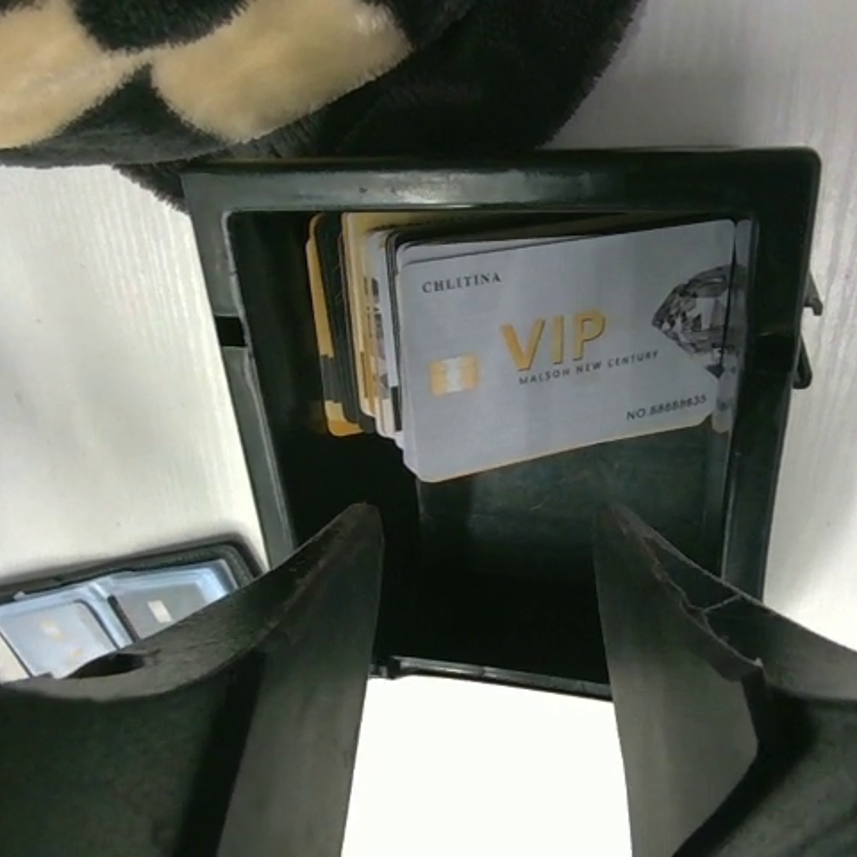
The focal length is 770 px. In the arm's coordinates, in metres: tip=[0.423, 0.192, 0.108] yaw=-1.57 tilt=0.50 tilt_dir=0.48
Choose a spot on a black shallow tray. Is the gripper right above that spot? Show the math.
Black shallow tray: at (488, 590)
Going straight down, the gripper lands at: (528, 428)
Offset right in the picture ≈ -0.022 m
Offset up in the picture ≈ -0.087 m
Picture right, in the arm's axes = (cos(yaw), sin(yaw)) = (cos(-1.57), sin(-1.57)) = (0.001, -1.000)
Picture up, in the arm's axes = (-sin(yaw), cos(yaw)) = (1.000, 0.001)
Move = offset right · picture right + offset up · picture up = -0.022 · (0.001, -1.000) + (-0.087) · (1.000, 0.001) = (-0.087, 0.022) m
New position = tip + move = (0.423, 0.192) + (-0.087, 0.022) = (0.336, 0.214) m
Distance to move = √((-0.087)² + 0.022²) = 0.090 m
Lined up (within 0.02 m)? 0.090 ≥ 0.02, so no
